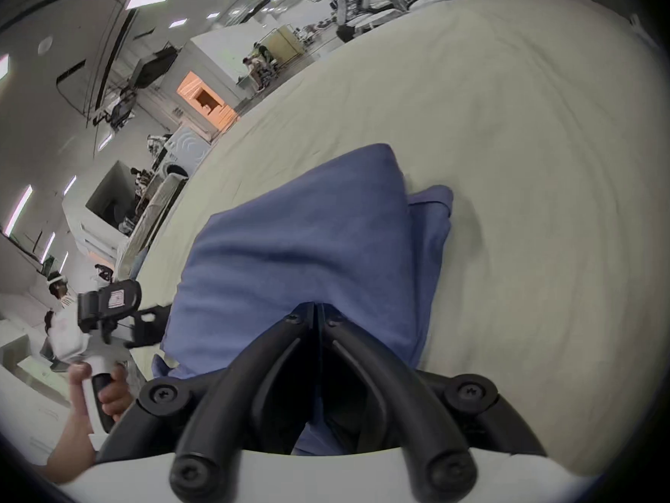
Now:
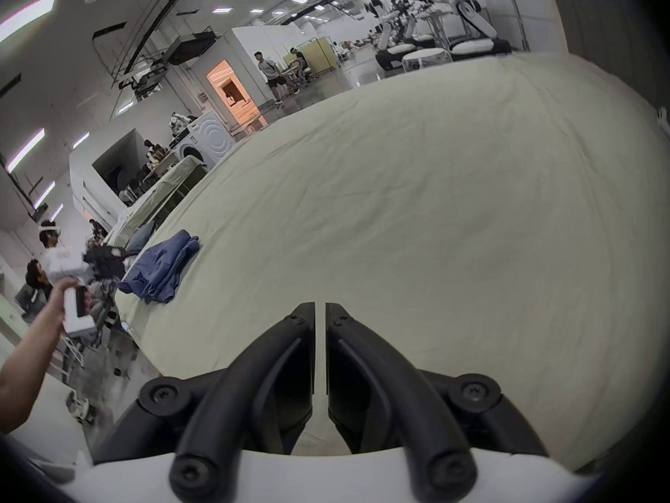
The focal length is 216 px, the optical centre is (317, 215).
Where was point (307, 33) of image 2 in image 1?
[268, 26]
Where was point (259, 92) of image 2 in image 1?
[231, 94]
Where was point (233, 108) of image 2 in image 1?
[210, 116]
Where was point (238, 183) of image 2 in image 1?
[200, 191]
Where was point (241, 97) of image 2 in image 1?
[216, 103]
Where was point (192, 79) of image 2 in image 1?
[163, 98]
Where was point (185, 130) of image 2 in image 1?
[163, 150]
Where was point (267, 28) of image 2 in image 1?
[227, 30]
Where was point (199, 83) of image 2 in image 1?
[172, 100]
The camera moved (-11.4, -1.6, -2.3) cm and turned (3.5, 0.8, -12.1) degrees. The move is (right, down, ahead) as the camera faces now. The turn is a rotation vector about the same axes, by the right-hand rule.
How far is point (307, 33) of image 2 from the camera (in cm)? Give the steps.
In image 1: (268, 26)
Lens distortion: too large to triangulate
Depth by eye ≈ 625.3 cm
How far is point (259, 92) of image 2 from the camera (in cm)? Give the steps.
In image 1: (231, 94)
Lens distortion: too large to triangulate
Depth by eye ≈ 649.9 cm
